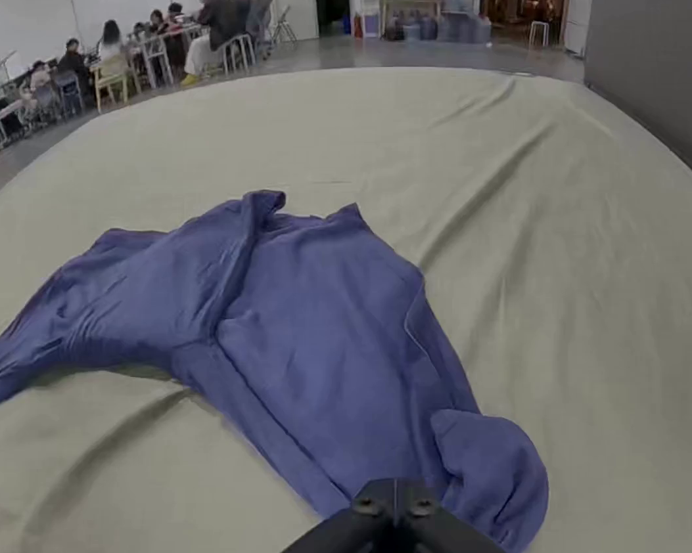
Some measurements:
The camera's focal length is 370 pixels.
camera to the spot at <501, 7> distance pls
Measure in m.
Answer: From the lens, the spot at <501, 7> is about 5.473 metres away.
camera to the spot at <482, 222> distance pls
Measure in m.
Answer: From the lens, the spot at <482, 222> is about 0.408 metres away.
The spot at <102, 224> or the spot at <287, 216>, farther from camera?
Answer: Between the spot at <102, 224> and the spot at <287, 216>, the more distant from the lens is the spot at <102, 224>.
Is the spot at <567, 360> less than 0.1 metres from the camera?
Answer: nope
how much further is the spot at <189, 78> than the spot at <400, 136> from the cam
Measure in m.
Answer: Along the optical axis, the spot at <189, 78> is offset behind the spot at <400, 136> by 3.452 metres.
